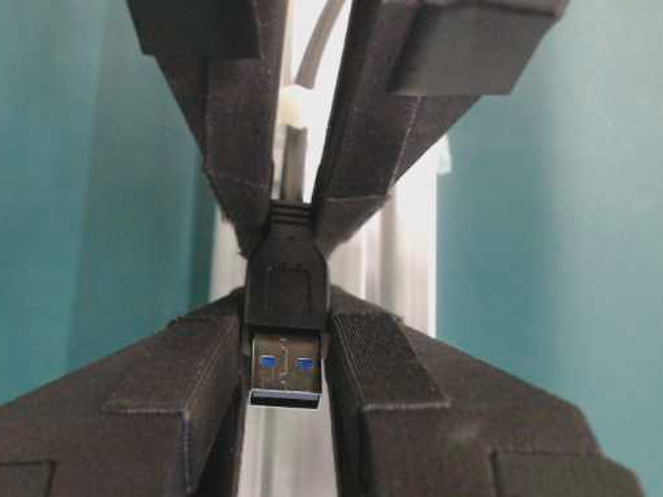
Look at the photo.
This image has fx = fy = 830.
The distance from the camera to pixel x=468, y=245 comes out to 0.246 m.
Comparing pixel x=216, y=264 and pixel x=476, y=133, the more distant object is pixel x=476, y=133.
distance from pixel x=275, y=266 to pixel x=476, y=133 is roughly 0.132 m
Judging by eye, pixel x=375, y=283 is 0.221 m from the camera.
